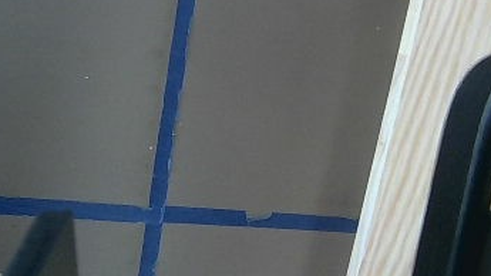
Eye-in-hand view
> Camera distance of the handle near (470, 228), in cm? Reply in plain English.
The camera is 13.7 cm from the handle near (470, 228).
> How much up or down, in gripper terms, separates the jaws' aim from the handle near (470, 228), in cm? Reply in plain English.
Just 1.0 cm up.
> Does the end effector need a leftward or rightward shift to align with the handle near (470, 228)? Reply in plain English.
My answer: right.
